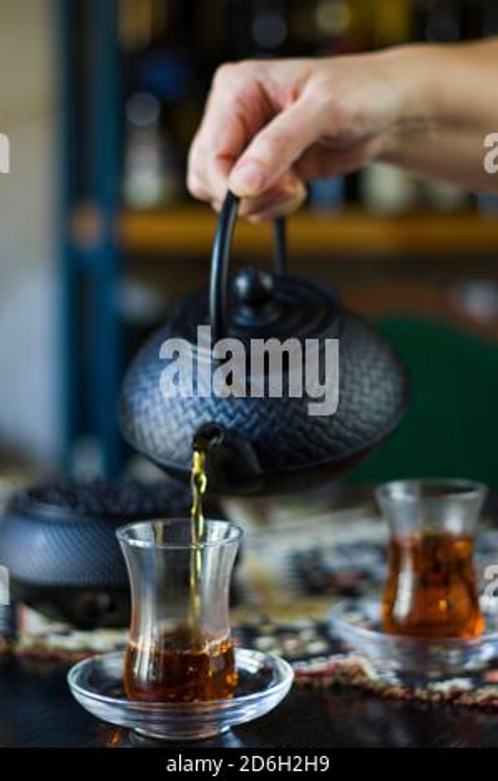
How far is the second tea glass at [432, 559] from me, looking through this camera? Round it. Spell it out.
Forty-six inches.
Before I pick it up, is the black cast iron teapot wider than 10 inches? (yes/no)
No.
I want to know how far the teapot lid at [258, 296] is from the glass saucer at [181, 715]. Round it. Spell it out.
Eleven inches.
What's the teapot lid at [258, 296]'s width? Round it. Spell it out.
Three inches.
Which is the more distant of the teapot lid at [258, 296] and the glass saucer at [181, 715]?
The teapot lid.
